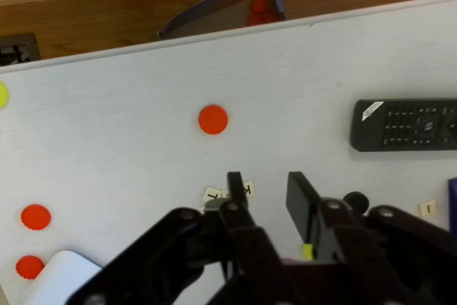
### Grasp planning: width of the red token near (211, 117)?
Just about 32 mm.

